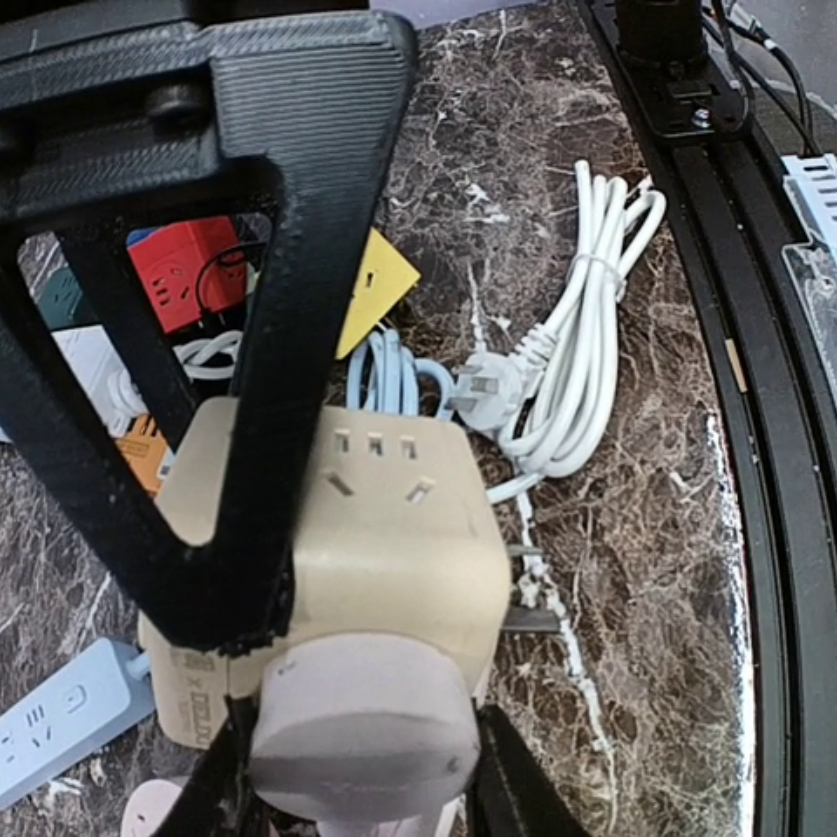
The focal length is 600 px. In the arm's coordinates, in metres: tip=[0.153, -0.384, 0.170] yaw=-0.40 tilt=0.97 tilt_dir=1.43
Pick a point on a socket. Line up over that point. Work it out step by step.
Socket: at (98, 696)
Going straight down, the gripper lands at: (374, 737)
Offset right in the image ≈ -0.202 m
Offset up in the image ≈ 0.009 m
Image right, in the arm's axes = (cos(yaw), sin(yaw)) = (cos(-0.40), sin(-0.40)) = (0.921, -0.389)
Image up, in the arm's axes = (-sin(yaw), cos(yaw)) = (0.389, 0.921)
Move = offset right * image right + offset up * image up = -0.202 * (0.921, -0.389) + 0.009 * (0.389, 0.921) = (-0.183, 0.087) m
New position = tip + move = (0.153, -0.384) + (-0.183, 0.087) = (-0.030, -0.297) m
Length of the move = sqrt((-0.183)^2 + 0.087^2) = 0.203 m
Lined up before the move (within 0.02 m)? 0.203 >= 0.02, so no
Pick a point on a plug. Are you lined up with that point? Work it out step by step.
Plug: at (489, 391)
Going straight down, the gripper lands at: (374, 737)
Offset right in the image ≈ 0.011 m
Offset up in the image ≈ 0.138 m
Image right, in the arm's axes = (cos(yaw), sin(yaw)) = (cos(-0.40), sin(-0.40)) = (0.921, -0.389)
Image up, in the arm's axes = (-sin(yaw), cos(yaw)) = (0.389, 0.921)
Move = offset right * image right + offset up * image up = 0.011 * (0.921, -0.389) + 0.138 * (0.389, 0.921) = (0.064, 0.123) m
New position = tip + move = (0.153, -0.384) + (0.064, 0.123) = (0.217, -0.261) m
Length of the move = sqrt(0.064^2 + 0.123^2) = 0.139 m
Lined up (within 0.02 m)? 0.139 >= 0.02, so no
